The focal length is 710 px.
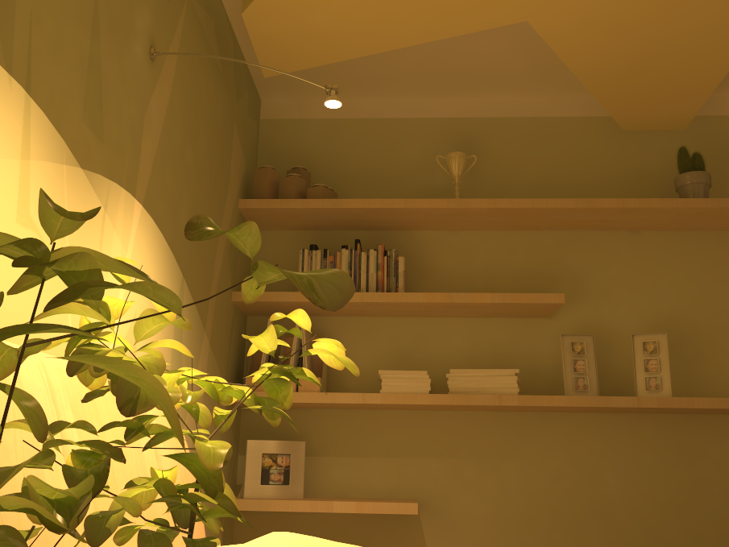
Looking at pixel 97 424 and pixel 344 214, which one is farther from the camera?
pixel 344 214

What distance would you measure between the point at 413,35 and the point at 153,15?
0.92 m

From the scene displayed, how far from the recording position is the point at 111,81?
1702 mm

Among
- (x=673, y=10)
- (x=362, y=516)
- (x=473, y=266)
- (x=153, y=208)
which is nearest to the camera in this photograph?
(x=153, y=208)

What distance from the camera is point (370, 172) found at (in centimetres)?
332

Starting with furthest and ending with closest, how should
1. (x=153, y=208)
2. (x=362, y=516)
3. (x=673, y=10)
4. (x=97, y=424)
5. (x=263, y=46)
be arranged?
(x=362, y=516), (x=263, y=46), (x=673, y=10), (x=153, y=208), (x=97, y=424)

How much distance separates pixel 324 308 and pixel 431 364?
279 centimetres

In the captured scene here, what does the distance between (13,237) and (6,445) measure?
0.75 metres

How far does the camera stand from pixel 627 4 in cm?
229

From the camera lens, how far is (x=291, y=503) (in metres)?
2.67

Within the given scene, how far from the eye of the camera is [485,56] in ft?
10.0

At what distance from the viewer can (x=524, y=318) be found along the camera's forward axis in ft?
10.2

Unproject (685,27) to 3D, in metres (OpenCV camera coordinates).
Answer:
(1.09, -0.83, 2.41)

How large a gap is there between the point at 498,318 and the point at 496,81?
1.08 meters

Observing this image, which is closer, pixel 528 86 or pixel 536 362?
pixel 536 362

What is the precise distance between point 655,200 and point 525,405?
997 mm

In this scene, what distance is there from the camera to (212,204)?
8.51 feet

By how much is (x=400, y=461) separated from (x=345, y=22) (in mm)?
1740

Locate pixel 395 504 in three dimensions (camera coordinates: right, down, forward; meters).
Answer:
(0.12, 0.86, 2.65)

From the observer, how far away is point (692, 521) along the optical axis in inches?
113

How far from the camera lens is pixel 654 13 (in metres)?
2.33

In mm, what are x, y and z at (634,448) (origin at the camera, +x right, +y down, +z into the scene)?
(1111, 719, 2945)
